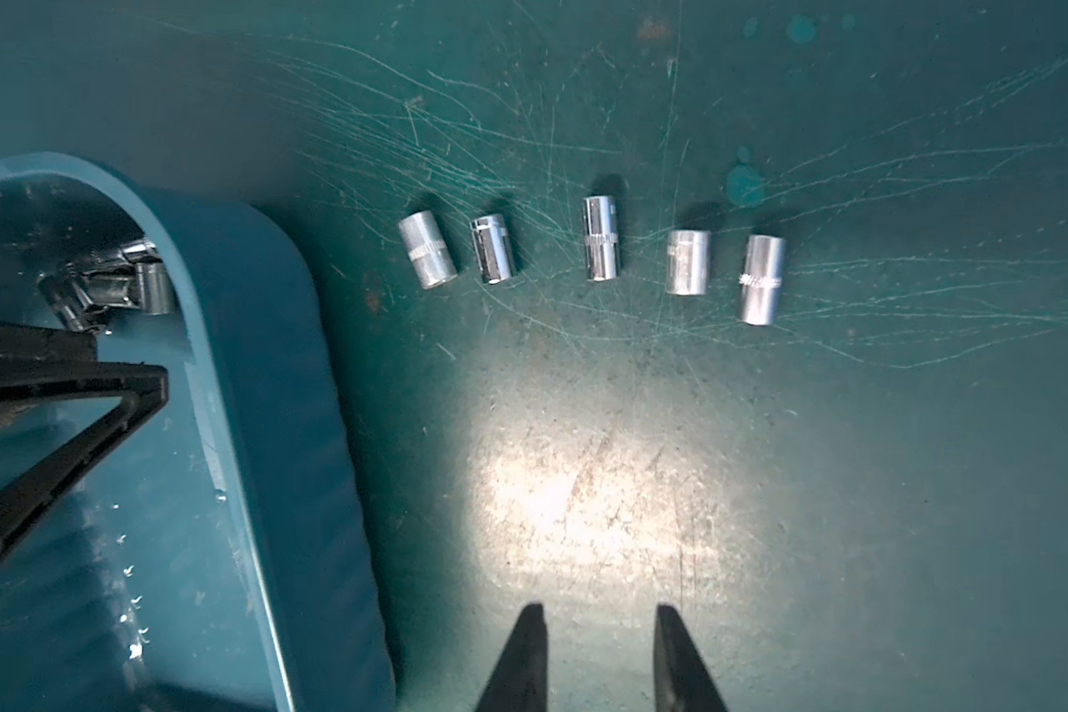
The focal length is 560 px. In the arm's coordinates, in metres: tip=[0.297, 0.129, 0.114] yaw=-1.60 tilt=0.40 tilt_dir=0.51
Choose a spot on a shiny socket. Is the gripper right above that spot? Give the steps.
Shiny socket: pixel (417, 227)
Spot straight below the gripper: (650, 459)
Gap right in the image ≈ -0.079 m
Gap up in the image ≈ 0.075 m
Image right, in the arm's axes = (cos(yaw), sin(yaw)) = (cos(-1.60), sin(-1.60)) = (-0.029, -1.000)
Image up, in the arm's axes = (-sin(yaw), cos(yaw)) = (1.000, -0.029)
Move = gap right × image right + gap up × image up = -0.079 × (-0.029, -1.000) + 0.075 × (1.000, -0.029) = (0.077, 0.077) m
New position = tip + move = (0.297, 0.129) + (0.077, 0.077) = (0.374, 0.206) m
Distance to move = √(0.077² + 0.077²) = 0.109 m
Lined up (within 0.02 m)? 0.109 ≥ 0.02, so no
